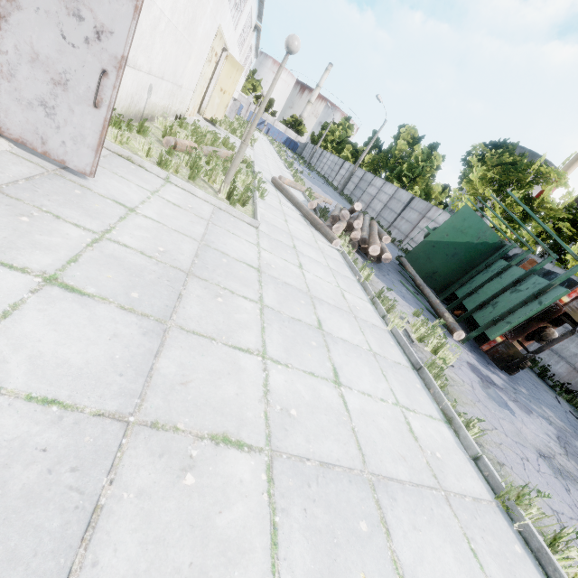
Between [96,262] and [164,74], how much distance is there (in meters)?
8.66

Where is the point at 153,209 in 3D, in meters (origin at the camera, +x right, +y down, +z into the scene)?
(-2.06, -1.20, 4.39)

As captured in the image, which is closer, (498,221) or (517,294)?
(517,294)

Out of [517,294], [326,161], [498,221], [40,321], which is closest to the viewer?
[40,321]

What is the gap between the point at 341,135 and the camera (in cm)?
5553

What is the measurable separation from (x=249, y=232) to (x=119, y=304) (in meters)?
3.73

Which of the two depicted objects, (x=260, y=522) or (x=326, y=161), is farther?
(x=326, y=161)

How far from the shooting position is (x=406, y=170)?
93.8 ft

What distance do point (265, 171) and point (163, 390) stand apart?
14.5 m

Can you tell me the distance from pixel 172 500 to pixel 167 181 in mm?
5536

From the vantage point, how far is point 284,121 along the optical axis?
67.4 m

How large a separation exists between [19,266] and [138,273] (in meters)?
0.93

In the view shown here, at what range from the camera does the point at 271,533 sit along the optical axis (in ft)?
5.81

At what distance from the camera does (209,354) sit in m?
2.66

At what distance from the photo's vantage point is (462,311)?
36.2 ft

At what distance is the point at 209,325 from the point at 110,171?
11.5 ft

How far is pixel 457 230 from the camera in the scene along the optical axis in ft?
40.1

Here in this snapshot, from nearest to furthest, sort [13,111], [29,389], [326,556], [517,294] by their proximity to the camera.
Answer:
[29,389] → [326,556] → [13,111] → [517,294]

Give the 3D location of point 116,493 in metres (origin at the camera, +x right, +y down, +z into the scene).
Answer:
(-0.91, 1.08, 1.52)

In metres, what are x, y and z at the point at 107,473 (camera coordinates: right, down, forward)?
(-0.99, 1.00, 1.57)

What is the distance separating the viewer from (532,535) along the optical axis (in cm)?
295

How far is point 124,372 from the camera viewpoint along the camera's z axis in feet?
6.81

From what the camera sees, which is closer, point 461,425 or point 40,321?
point 40,321
